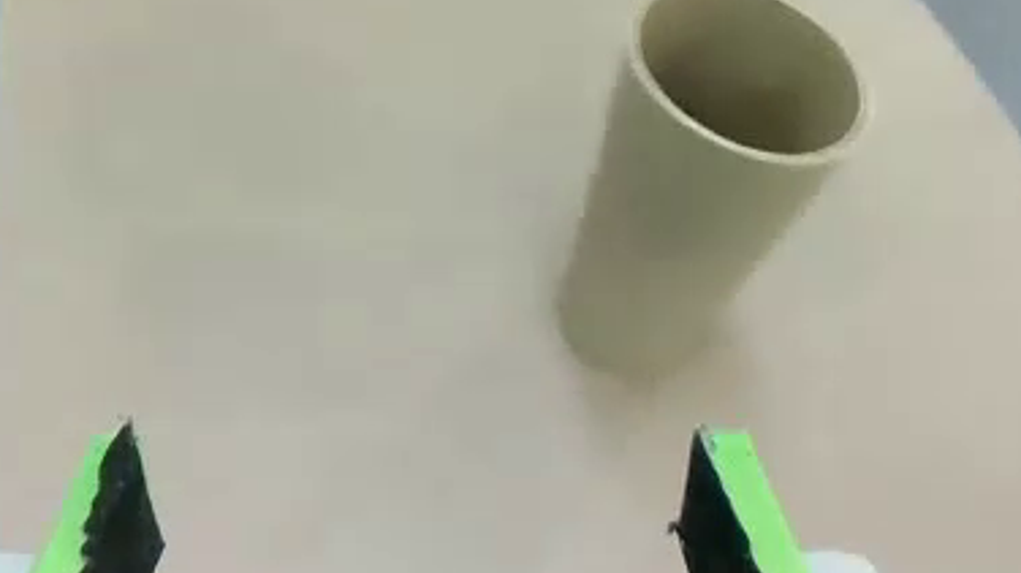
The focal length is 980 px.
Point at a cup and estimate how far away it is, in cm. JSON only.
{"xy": [710, 180], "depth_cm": 30.1}
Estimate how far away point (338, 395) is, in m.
0.393
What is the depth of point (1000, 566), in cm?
36.3
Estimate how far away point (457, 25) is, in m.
0.543
